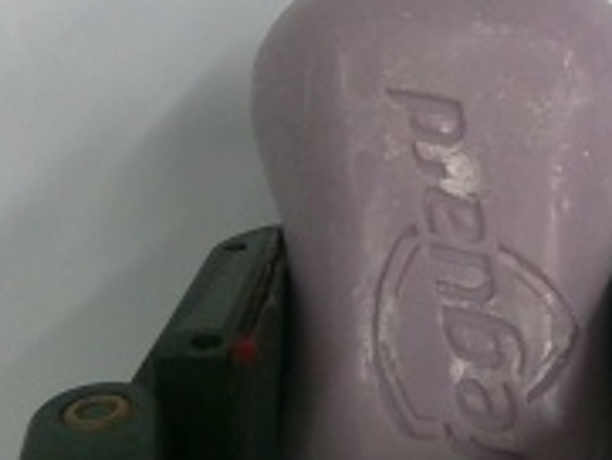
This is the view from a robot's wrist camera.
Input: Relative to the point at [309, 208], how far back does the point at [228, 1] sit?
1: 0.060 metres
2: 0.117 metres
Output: 1
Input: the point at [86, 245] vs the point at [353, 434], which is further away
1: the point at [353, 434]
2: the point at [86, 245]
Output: 2
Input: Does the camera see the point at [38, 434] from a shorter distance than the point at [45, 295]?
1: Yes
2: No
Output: 1
